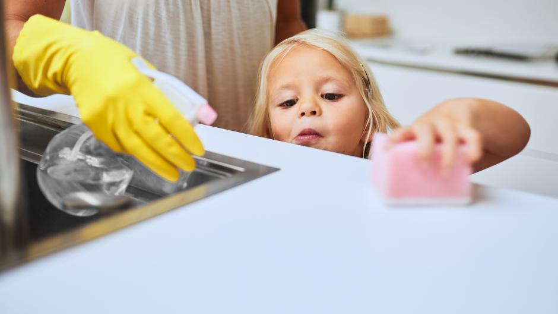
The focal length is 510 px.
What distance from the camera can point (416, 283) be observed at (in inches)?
17.3

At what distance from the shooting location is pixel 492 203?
61 centimetres

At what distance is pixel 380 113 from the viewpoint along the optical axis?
1.28 m

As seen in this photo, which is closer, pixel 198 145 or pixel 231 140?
pixel 198 145

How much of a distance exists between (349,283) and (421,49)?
6.91ft

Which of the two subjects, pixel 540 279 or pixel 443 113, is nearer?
pixel 540 279

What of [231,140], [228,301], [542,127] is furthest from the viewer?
[542,127]

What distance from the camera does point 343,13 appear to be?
112 inches

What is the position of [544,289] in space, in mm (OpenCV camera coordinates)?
(231, 115, 441)

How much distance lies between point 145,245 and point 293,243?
0.14 meters

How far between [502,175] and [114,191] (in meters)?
1.59

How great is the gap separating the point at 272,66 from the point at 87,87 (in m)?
0.67

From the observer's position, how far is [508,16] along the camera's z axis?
2539mm

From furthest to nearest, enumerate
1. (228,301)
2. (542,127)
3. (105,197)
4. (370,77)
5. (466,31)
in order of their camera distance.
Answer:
(466,31) → (542,127) → (370,77) → (105,197) → (228,301)

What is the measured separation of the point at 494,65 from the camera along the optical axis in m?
2.08

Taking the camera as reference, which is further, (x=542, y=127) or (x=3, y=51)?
(x=542, y=127)

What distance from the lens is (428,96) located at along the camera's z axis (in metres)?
2.19

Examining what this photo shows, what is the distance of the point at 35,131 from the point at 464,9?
2350 mm

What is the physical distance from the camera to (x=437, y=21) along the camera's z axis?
2.72 metres

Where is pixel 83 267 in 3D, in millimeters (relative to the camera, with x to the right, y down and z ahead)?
(-172, 98, 447)

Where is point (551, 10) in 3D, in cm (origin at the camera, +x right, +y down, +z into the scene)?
(130, -70, 242)

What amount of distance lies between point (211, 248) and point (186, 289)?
69 millimetres

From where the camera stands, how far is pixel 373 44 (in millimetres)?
2461
